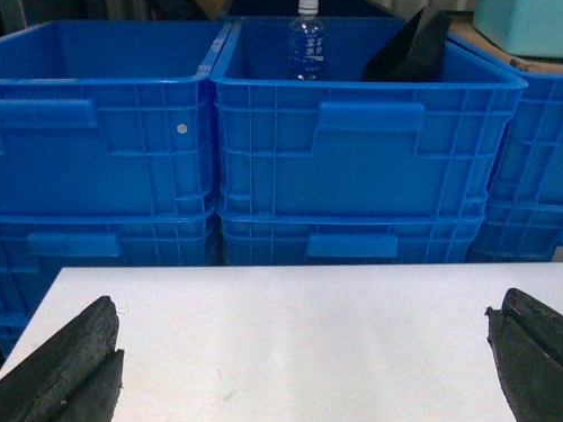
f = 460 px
> Depth estimate for the point at (185,307), please.
a. 46.5 centimetres b. 87.3 centimetres c. 24.8 centimetres
a.
> closest to cam between the point at (494,338) and the point at (251,145)?
a. the point at (251,145) b. the point at (494,338)
b.
> Estimate the real-world distance between the point at (402,394) and the point at (185,307).
a. 47.6 centimetres b. 22.3 centimetres c. 101.6 centimetres
b.
> Depth of the point at (408,95) from the viewer?
a. 97.7 centimetres b. 44.8 centimetres
b.
> Camera-to-point at (135,269) range?
a. 31.4 centimetres b. 51.5 centimetres
b.
